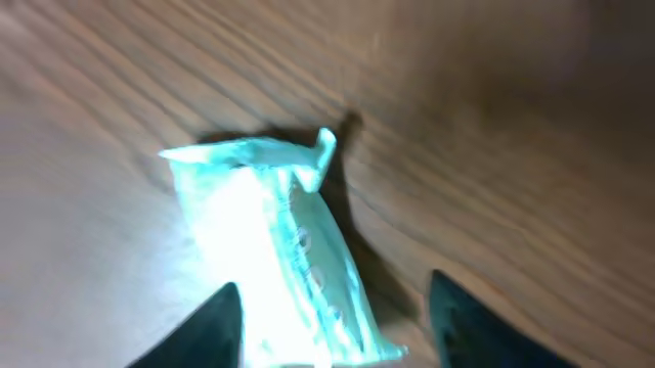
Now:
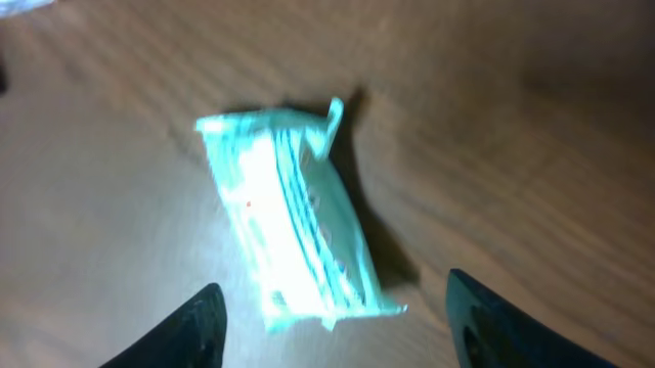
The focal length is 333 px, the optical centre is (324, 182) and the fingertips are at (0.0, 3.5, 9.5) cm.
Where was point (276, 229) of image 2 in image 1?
[264, 269]
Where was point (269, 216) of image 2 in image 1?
[255, 258]
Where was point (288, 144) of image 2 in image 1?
[274, 182]
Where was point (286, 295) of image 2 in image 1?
[273, 344]
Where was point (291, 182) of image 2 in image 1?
[279, 224]
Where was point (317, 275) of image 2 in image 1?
[310, 322]
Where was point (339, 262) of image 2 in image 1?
[334, 307]
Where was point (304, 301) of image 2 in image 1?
[295, 348]
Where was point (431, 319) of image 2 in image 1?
[429, 353]
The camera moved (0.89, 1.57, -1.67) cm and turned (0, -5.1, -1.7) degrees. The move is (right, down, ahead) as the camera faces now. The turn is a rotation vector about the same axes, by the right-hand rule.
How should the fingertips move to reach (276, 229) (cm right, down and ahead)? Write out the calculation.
In image 1: (264, 269)
Lens distortion: small
Corrected for the turn = (264, 269) rotated by (0, 5.1, 1.7) degrees = (292, 267)
Parallax in y = 267 - 229 = 38 px
Pixels from centre = 267 - 182 = 85 px
Depth = (focal length * move down - pixels from centre * move ahead) / parallax = (333 * 1.57 - 85 * (-1.67)) / 38 = (522.81 - (-141.95)) / 38 = 664.76 / 38 = 17.5 cm
Right of the camera = (x - centre x) * depth / focal length = (276 - 324) * 17.5 / 333 = -2.5 cm
Down from the camera = (y - centre y) * depth / focal length = (229 - 182) * 17.5 / 333 = 2.5 cm
From the fingertips = (right, down, depth) - fingertips = (-2.5, 2.5, 17.5) - (0.0, 3.5, 9.5) = (-2.5, -1.0, 8.0) cm
If I closed now, would that point be between the fingertips? no
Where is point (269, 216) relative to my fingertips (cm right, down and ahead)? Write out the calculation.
In image 1: (255, 258)
Lens distortion: small
Corrected for the turn = (255, 258) rotated by (0, 5.1, 1.7) degrees = (283, 255)
Parallax in y = 255 - 216 = 39 px
Pixels from centre = 255 - 182 = 73 px
Depth = (focal length * move down - pixels from centre * move ahead) / parallax = (333 * 1.57 - 73 * (-1.67)) / 39 = (522.81 - (-121.91)) / 39 = 644.72 / 39 = 16.5 cm
Right of the camera = (x - centre x) * depth / focal length = (269 - 324) * 16.5 / 333 = -2.7 cm
Down from the camera = (y - centre y) * depth / focal length = (216 - 182) * 16.5 / 333 = 1.7 cm
From the fingertips = (right, down, depth) - fingertips = (-2.7, 1.7, 16.5) - (0.0, 3.5, 9.5) = (-2.7, -1.8, 7.0) cm
If I closed now, would that point be between the fingertips? no
